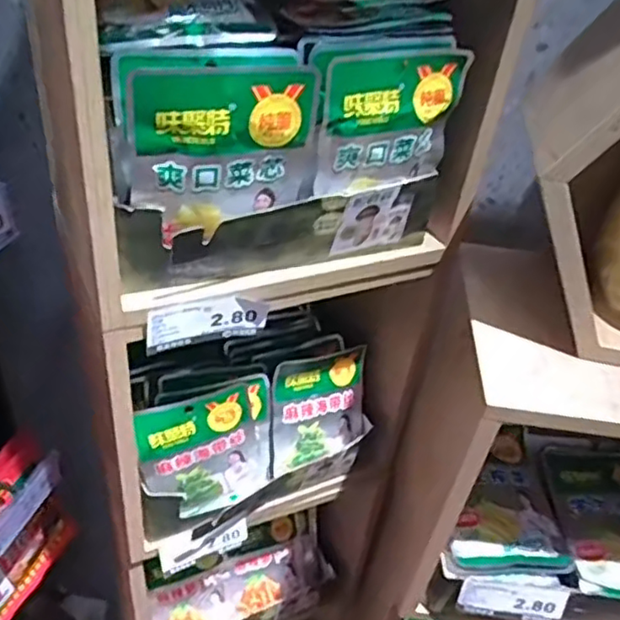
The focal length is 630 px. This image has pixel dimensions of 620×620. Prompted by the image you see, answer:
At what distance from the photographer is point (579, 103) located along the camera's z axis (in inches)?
16.14

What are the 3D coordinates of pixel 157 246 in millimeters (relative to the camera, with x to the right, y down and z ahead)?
(-101, -42, 419)

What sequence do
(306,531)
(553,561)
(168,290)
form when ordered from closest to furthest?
(168,290) < (553,561) < (306,531)

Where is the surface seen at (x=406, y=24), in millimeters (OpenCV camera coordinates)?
(63, -187, 414)

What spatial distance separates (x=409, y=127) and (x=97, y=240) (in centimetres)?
21.6

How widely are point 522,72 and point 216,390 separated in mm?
397

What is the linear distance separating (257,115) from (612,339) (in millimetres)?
299

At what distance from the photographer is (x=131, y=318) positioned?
16.92 inches

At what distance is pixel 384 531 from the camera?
0.785 m

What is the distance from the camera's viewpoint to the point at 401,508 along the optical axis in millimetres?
729

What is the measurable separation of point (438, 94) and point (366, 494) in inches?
19.12

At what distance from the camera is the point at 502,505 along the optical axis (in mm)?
613

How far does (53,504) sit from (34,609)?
2.428 ft

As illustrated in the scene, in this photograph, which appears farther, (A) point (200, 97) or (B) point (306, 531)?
(B) point (306, 531)

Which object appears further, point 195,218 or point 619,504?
point 619,504

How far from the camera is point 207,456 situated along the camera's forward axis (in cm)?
57.4

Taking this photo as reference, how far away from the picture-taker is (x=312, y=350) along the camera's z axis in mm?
674

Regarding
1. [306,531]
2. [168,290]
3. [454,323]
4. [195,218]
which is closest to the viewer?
[195,218]

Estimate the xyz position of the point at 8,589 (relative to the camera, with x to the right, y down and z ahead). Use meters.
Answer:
(-0.347, 0.322, 0.730)

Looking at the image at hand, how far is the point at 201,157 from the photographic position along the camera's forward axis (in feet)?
1.226

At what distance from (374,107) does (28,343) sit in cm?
80.7

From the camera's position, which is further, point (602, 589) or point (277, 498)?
point (277, 498)

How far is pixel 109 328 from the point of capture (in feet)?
1.398
